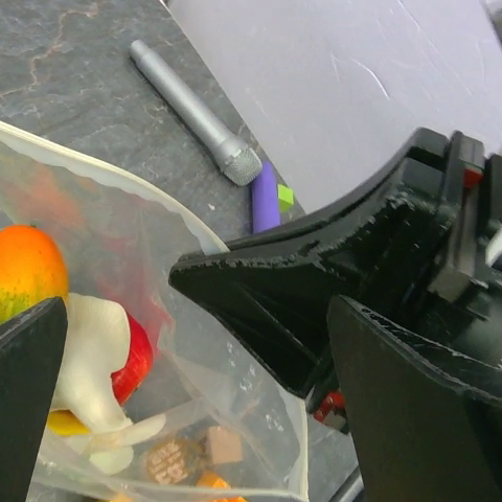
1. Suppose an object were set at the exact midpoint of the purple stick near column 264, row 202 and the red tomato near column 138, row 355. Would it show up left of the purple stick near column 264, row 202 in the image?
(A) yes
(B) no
A
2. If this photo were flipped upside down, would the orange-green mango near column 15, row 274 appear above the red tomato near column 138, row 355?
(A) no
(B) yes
A
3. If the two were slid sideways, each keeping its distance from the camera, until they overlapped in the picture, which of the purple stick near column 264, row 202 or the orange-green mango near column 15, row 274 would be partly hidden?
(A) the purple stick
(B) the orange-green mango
A
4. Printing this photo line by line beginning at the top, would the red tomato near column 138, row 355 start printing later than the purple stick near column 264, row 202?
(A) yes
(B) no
A
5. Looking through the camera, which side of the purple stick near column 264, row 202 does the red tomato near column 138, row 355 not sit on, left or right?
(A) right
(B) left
A
